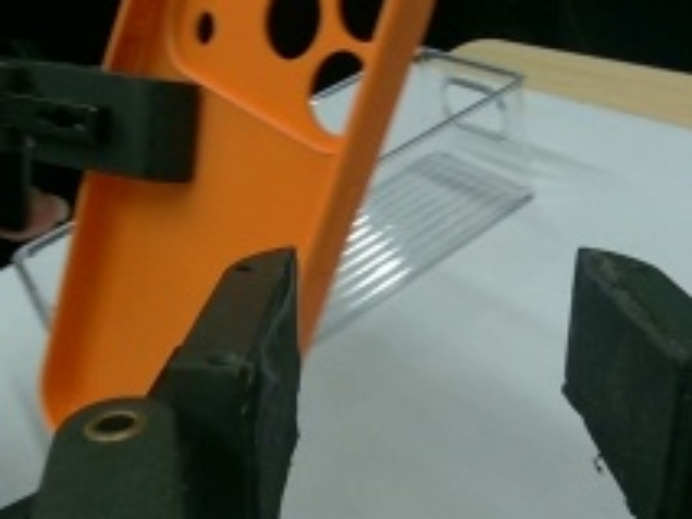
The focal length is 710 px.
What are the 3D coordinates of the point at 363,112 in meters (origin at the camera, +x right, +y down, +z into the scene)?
(0.003, -0.026, 0.126)

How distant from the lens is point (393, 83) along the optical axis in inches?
4.94

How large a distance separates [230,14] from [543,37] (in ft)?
4.943

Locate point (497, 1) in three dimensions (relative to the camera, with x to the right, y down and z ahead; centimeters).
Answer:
(32.5, -55.1, 149.9)

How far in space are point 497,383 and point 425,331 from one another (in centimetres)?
4.9

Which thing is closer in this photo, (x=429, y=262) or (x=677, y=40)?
(x=429, y=262)

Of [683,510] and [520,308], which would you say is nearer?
[683,510]

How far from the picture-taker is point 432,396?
302 millimetres

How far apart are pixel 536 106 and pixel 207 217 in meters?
0.373

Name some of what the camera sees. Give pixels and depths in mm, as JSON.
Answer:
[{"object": "case", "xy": [190, 197], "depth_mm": 164}]

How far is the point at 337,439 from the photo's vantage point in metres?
0.298

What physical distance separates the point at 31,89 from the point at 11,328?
0.308 metres

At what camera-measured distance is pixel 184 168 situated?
0.163 m

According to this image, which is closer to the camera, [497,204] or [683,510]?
[683,510]

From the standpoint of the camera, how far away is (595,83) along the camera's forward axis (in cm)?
52.9

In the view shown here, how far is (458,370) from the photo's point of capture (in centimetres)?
31.0

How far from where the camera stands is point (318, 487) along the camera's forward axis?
282 mm

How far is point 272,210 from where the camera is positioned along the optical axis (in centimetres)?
14.9
